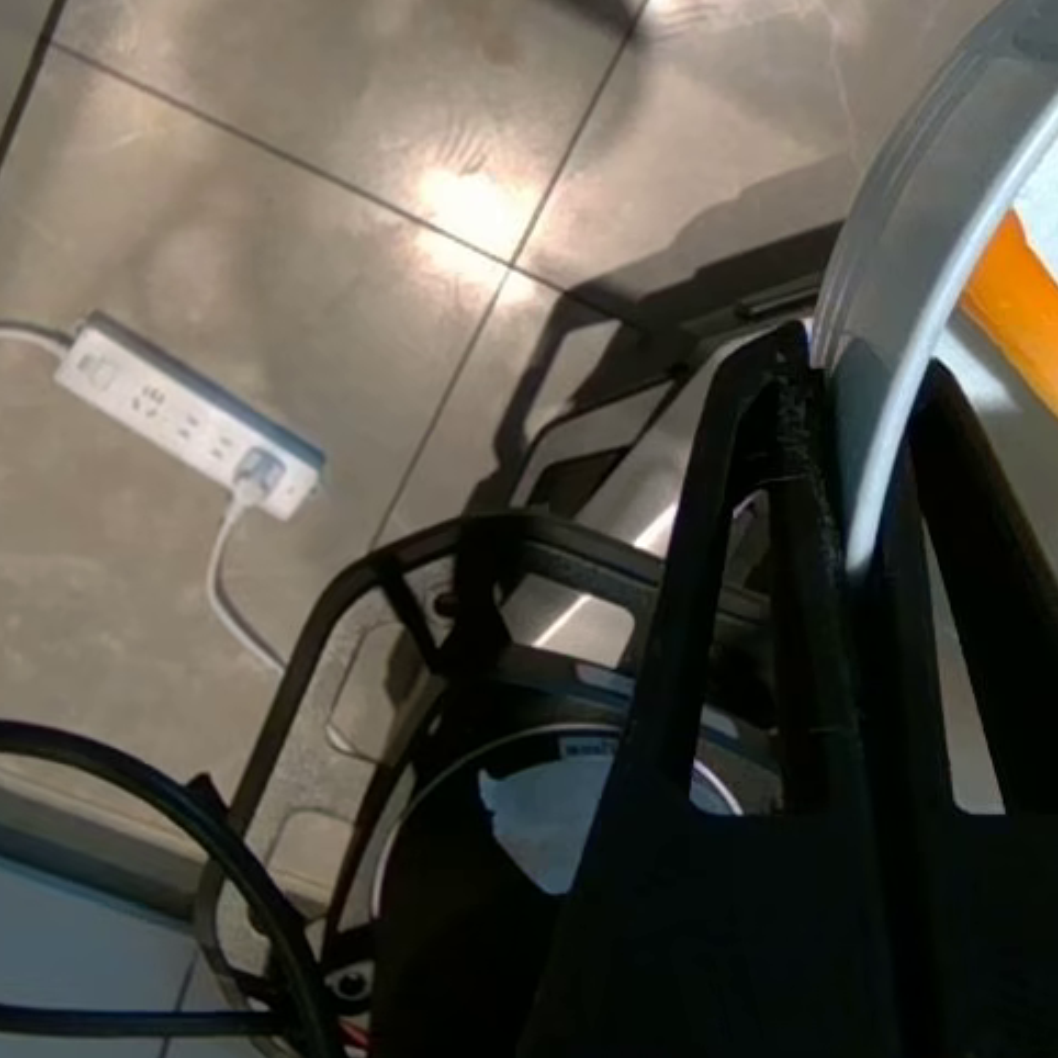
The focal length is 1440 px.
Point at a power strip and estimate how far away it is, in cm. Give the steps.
Location: (117, 372)
Edge pixels: (72, 342), (312, 493)
Apparent size = sqrt((312 - 72)**2 + (493 - 342)**2) = 284 px
Actual size ~ 21.3 cm
Distance = focal length * actual size / apparent size = 1440 * 21.3 / 284 = 108.0 cm
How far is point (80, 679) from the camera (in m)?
1.221
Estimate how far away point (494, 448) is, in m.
1.186
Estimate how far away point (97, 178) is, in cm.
107.6
